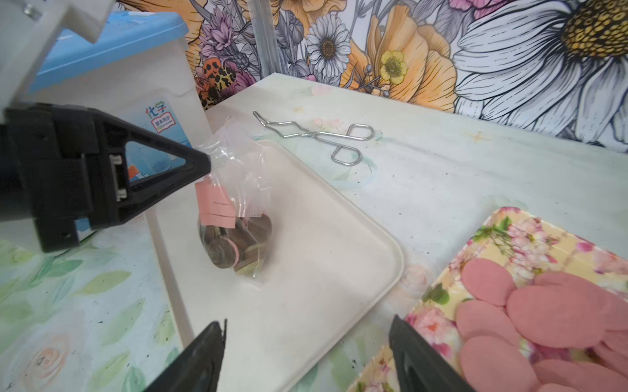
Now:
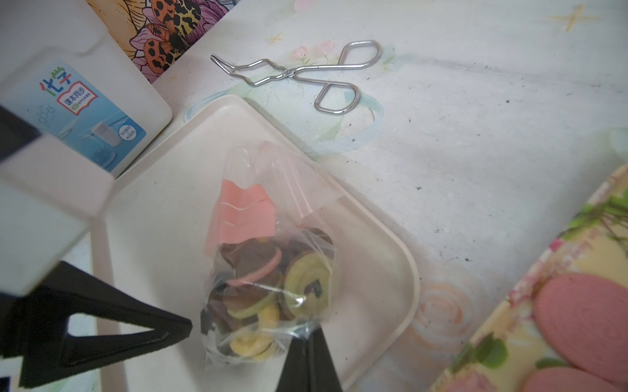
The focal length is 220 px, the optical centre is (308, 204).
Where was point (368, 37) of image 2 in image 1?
[365, 122]
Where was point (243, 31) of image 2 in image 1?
[271, 98]
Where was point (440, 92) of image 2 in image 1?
[411, 163]
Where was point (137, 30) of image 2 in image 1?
hidden
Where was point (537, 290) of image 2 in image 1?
[462, 266]
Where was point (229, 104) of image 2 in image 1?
[268, 146]
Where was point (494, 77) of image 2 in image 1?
[439, 160]
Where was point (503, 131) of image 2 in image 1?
[445, 188]
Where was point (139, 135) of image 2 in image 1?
hidden
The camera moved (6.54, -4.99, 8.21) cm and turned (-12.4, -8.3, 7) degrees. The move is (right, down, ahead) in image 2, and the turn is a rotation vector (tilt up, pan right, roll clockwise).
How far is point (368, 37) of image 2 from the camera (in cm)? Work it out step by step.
Match in image 1: (365, 122)
Lens distortion: small, but non-square pixels can throw off triangulation
Estimated depth ≈ 26.4 cm
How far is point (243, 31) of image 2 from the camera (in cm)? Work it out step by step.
Match in image 1: (271, 98)
Lens distortion: small, but non-square pixels can throw off triangulation
Estimated depth ≈ 38.3 cm
